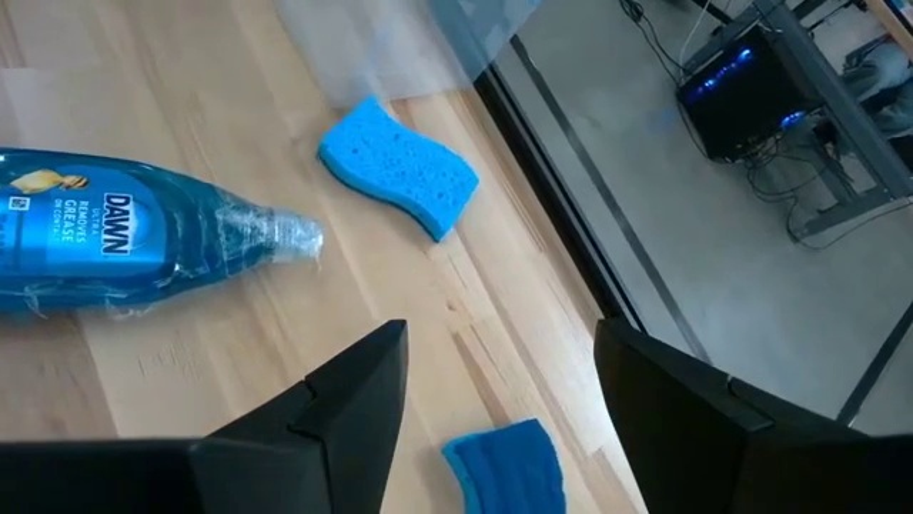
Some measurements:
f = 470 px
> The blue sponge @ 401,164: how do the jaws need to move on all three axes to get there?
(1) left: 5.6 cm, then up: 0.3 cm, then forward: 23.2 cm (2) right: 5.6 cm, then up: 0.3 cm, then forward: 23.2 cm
(1) left: 5.6 cm, then up: 0.3 cm, then forward: 23.2 cm
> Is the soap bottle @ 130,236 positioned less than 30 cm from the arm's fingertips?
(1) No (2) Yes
(2) Yes
